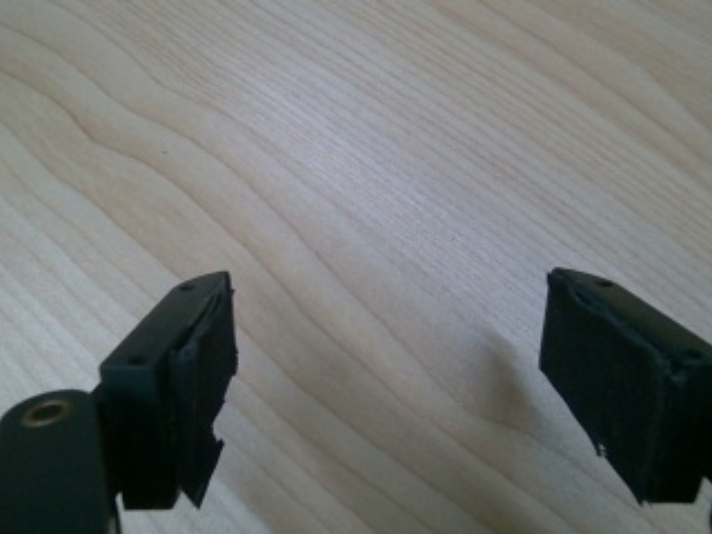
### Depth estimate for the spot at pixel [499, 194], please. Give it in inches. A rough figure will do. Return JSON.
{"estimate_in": 5}

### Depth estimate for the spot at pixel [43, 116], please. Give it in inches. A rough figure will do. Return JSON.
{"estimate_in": 6}

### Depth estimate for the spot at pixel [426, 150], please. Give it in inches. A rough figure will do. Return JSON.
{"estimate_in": 6}

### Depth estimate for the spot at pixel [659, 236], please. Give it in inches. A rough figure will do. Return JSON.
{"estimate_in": 5}

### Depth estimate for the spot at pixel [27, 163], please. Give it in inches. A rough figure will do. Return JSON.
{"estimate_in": 6}

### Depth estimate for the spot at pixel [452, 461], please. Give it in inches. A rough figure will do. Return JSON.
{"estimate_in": 4}

